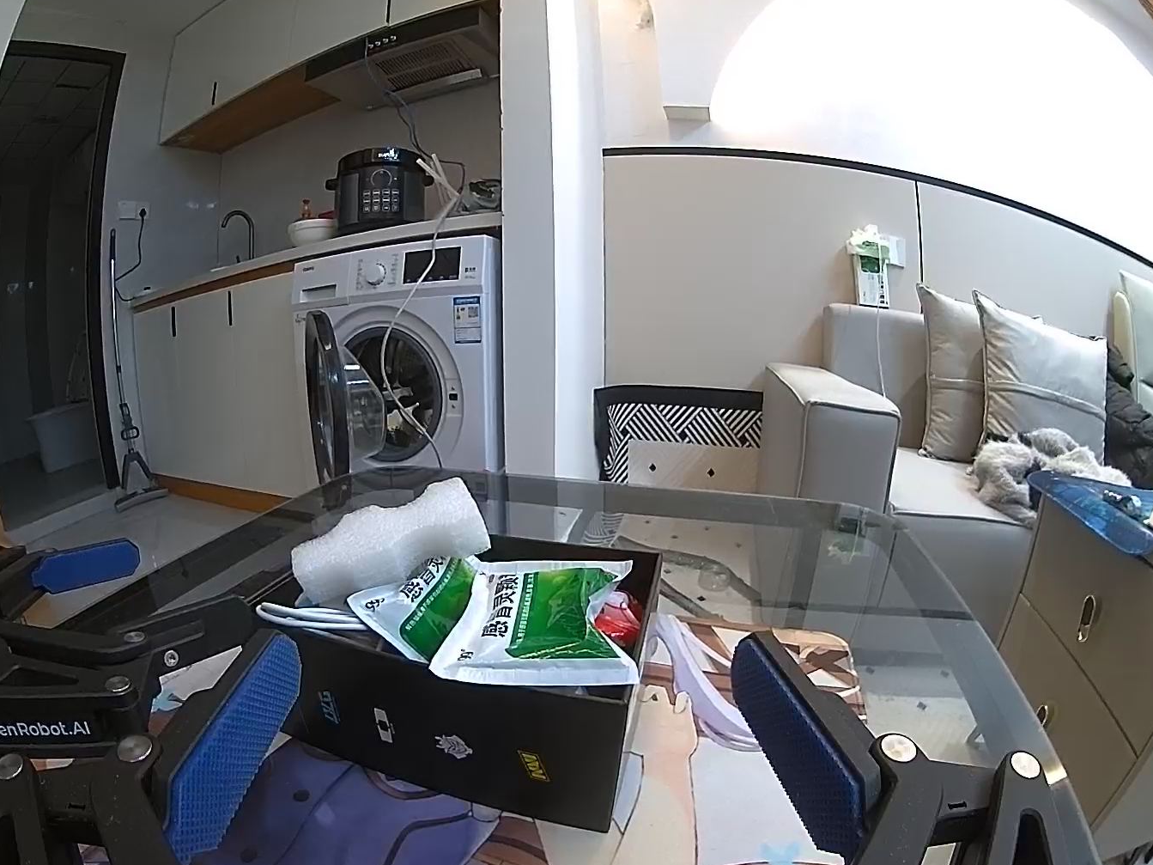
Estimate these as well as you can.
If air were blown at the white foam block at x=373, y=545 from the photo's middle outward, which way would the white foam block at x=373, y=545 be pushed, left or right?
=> Left
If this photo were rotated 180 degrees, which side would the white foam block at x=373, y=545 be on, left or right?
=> Right
